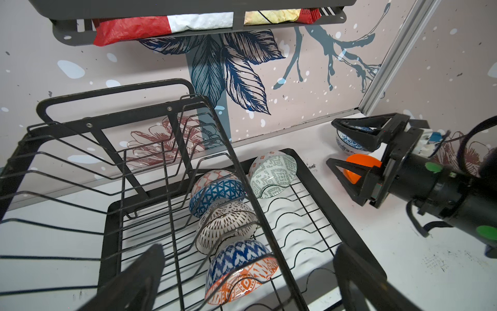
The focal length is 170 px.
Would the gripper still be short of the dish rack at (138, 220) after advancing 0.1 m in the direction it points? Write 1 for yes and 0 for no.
1

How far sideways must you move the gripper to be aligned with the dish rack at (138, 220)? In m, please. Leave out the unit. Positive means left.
0.229

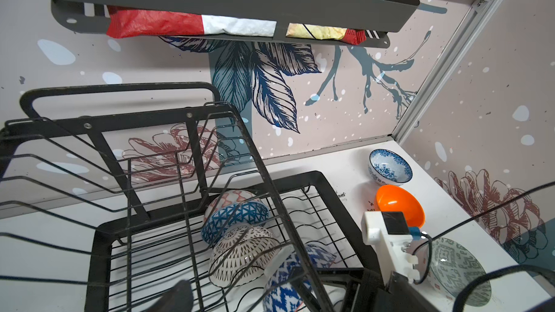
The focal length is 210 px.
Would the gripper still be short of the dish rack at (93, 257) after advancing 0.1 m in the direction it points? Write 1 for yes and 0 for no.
1

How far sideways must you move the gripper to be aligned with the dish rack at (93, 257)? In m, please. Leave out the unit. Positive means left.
0.278

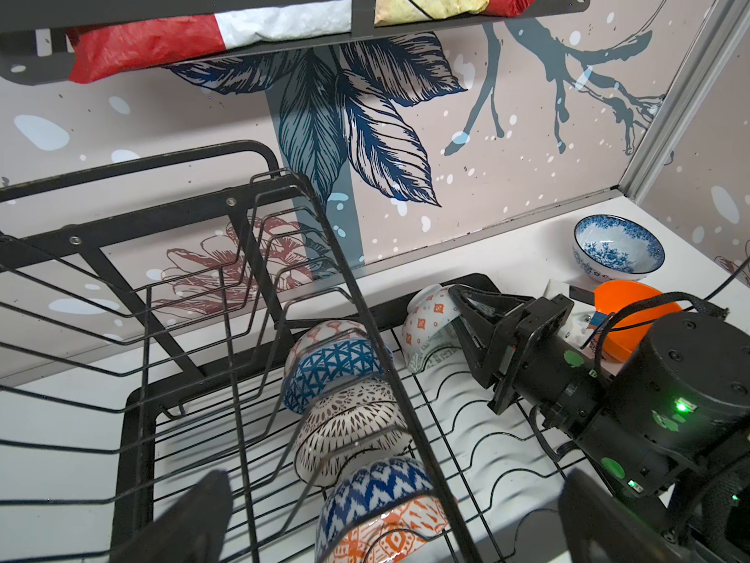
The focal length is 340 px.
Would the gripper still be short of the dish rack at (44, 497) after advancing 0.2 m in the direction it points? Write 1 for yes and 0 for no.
0

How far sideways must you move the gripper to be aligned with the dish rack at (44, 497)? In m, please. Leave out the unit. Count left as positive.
0.347

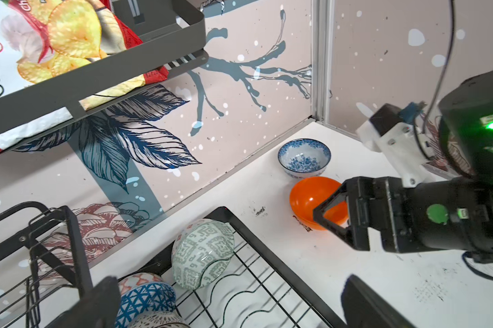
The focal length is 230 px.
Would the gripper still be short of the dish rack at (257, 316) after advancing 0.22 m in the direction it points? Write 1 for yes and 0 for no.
0

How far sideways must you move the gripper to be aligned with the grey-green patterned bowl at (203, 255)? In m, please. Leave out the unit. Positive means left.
0.043

